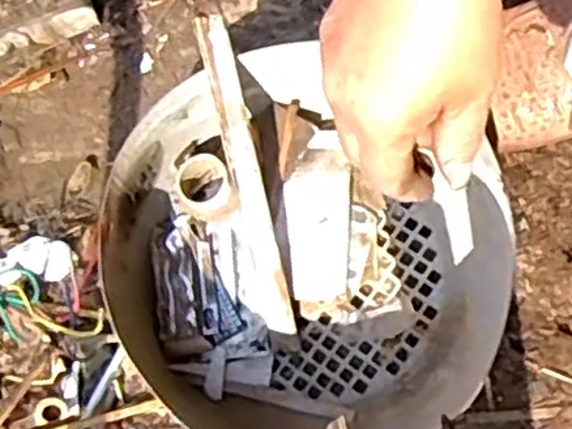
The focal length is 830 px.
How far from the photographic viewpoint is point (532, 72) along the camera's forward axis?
494 mm

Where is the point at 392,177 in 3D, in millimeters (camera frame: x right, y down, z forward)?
(47, -16, 363)

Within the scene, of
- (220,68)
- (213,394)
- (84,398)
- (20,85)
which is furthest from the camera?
(20,85)

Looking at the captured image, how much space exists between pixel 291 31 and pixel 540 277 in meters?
0.232

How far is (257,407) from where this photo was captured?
0.490 meters

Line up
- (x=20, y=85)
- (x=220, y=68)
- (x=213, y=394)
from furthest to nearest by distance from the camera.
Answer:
(x=20, y=85) → (x=213, y=394) → (x=220, y=68)

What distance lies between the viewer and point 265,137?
1.686ft

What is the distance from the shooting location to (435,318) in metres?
0.497

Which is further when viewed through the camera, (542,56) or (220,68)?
(542,56)

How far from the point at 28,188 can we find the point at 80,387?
14.7 cm

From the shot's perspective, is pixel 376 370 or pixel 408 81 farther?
pixel 376 370

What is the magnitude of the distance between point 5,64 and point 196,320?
0.835ft

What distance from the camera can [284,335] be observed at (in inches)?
19.83

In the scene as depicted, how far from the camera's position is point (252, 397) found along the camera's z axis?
0.493 m

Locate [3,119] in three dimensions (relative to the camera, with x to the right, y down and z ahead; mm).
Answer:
(-208, -70, 604)

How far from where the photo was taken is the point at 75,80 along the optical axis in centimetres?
59.0

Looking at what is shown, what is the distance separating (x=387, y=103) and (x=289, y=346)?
8.50 inches

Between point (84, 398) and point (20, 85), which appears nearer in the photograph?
point (84, 398)

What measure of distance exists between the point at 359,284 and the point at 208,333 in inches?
3.79

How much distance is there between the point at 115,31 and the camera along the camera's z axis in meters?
0.587

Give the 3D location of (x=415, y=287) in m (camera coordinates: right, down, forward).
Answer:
(0.079, 0.044, 0.507)

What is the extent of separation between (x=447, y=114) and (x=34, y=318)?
1.088 feet

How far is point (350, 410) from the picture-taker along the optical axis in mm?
486
